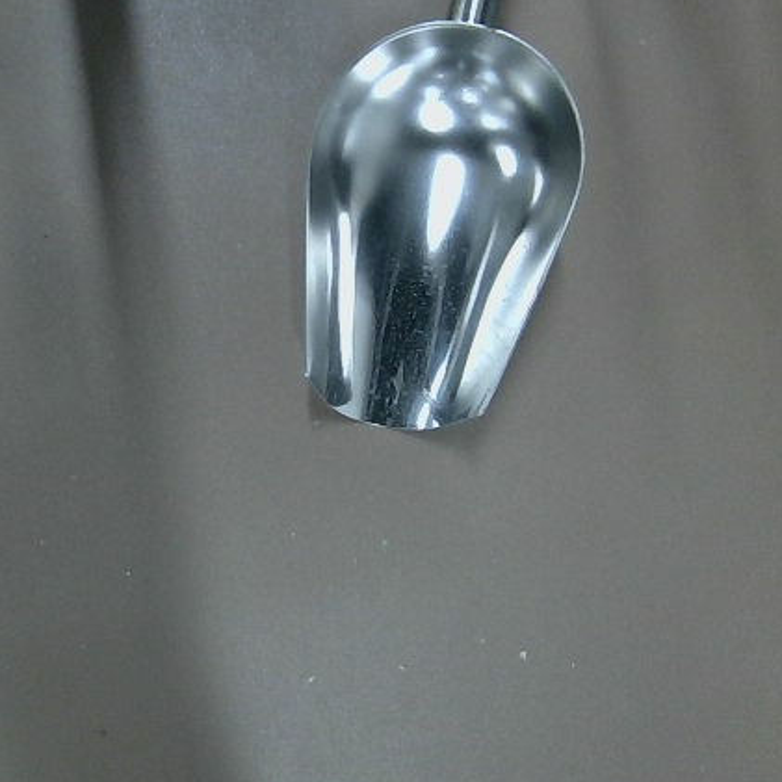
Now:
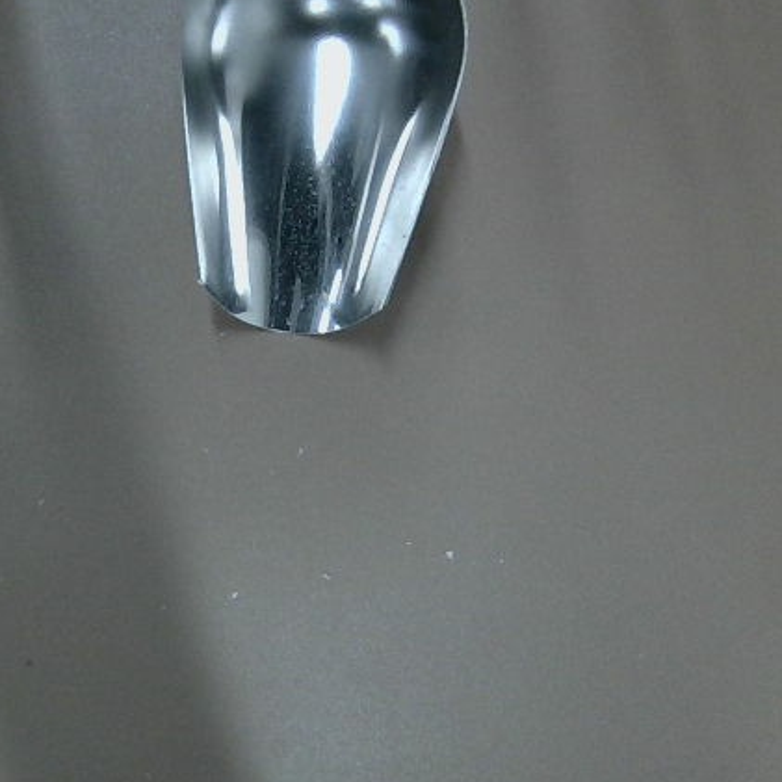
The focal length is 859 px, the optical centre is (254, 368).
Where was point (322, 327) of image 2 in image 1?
[419, 424]
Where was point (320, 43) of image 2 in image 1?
[439, 157]
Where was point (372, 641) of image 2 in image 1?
[442, 735]
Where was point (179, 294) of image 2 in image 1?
[278, 380]
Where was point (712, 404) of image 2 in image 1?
out of view
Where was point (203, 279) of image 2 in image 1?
[308, 372]
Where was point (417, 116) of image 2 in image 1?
[525, 234]
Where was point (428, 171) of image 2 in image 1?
[534, 288]
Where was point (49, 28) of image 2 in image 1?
[172, 118]
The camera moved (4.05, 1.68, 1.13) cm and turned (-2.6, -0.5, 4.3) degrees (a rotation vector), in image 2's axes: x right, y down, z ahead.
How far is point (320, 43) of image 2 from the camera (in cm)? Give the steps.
Match in image 1: (439, 157)
Lens distortion: small
With the camera's turn undone = (439, 157) rotated by (2.6, 0.5, -4.3) degrees = (431, 101)
Disparity in x = 431 - 320 = 111 px
Pixels from centre = 431 - 254 = 177 px
Depth = (focal length × move right - pixels from centre × move ahead) / disparity = (859 × 4.05 - 177 × 1.13) / 111 = (3478.95 - 200.01) / 111 = 3278.94 / 111 = 29.5 cm
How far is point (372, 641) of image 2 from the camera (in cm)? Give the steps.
Match in image 1: (442, 735)
Lens distortion: small
With the camera's turn undone = (442, 735) rotated by (2.6, 0.5, -4.3) degrees = (472, 675)
Disparity in x = 472 - 372 = 100 px
Pixels from centre = 472 - 254 = 218 px
Depth = (focal length × move right - pixels from centre × move ahead) / disparity = (859 × 4.05 - 218 × 1.13) / 100 = (3478.95 - 246.34) / 100 = 3232.61 / 100 = 32.3 cm
